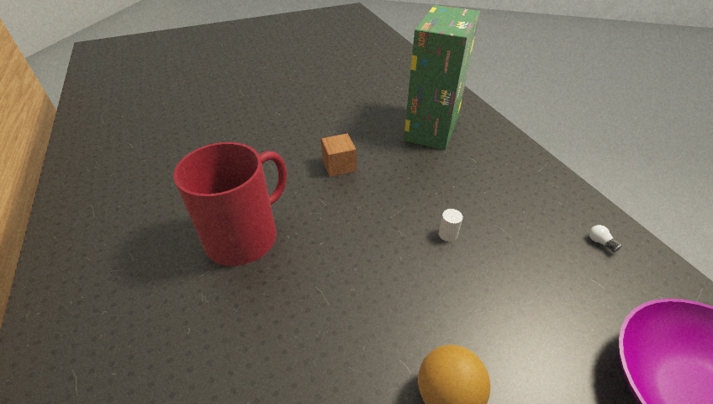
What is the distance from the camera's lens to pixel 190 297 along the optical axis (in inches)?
15.96

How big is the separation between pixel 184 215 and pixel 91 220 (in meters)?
0.114

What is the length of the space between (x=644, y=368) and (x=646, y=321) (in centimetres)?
4.2

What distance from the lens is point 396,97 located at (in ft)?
2.292

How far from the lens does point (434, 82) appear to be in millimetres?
521

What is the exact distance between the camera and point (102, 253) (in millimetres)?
447

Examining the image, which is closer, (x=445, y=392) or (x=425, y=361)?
(x=445, y=392)

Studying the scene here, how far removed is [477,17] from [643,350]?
0.430 meters

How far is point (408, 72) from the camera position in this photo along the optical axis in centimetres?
76.6

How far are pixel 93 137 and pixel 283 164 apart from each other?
367 mm

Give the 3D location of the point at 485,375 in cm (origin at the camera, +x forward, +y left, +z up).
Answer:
(30.1, -9.9, -13.4)

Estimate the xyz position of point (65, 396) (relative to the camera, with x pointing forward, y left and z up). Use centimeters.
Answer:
(33.6, 25.1, -16.7)

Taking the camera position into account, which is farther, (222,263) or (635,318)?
(222,263)

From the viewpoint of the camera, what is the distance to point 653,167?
5.604ft

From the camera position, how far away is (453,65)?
0.496 metres

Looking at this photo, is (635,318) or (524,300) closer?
(635,318)

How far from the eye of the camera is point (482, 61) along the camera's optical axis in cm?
246.5
